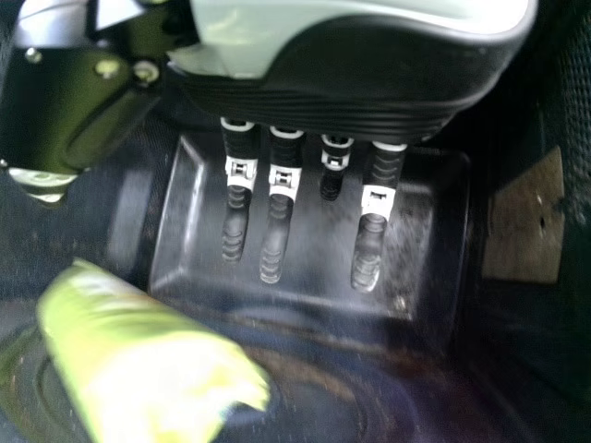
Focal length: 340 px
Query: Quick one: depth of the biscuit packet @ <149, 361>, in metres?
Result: 0.092 metres
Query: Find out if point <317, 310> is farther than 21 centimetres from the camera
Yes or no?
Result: yes
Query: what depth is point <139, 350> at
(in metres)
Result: 0.093 metres
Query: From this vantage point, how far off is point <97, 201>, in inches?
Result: 10.5 inches
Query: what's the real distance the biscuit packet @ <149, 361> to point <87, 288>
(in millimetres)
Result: 67 millimetres
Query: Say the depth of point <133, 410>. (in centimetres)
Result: 8.2 centimetres
